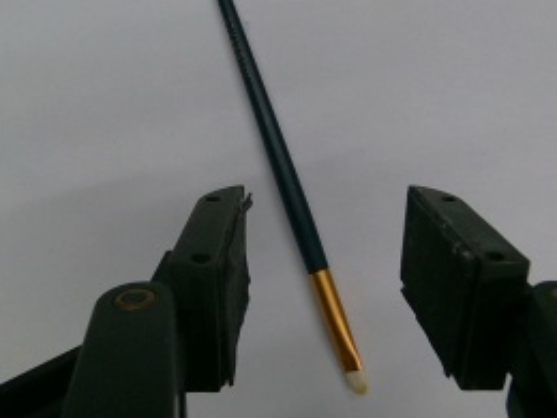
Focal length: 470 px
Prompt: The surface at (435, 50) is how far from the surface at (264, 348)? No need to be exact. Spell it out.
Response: one hundred twenty-eight millimetres

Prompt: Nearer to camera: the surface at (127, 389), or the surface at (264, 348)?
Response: the surface at (127, 389)

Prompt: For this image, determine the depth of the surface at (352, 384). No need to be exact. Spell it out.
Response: one hundred fifty-eight millimetres

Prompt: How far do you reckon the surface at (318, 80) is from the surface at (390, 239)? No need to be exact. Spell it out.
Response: sixty-four millimetres

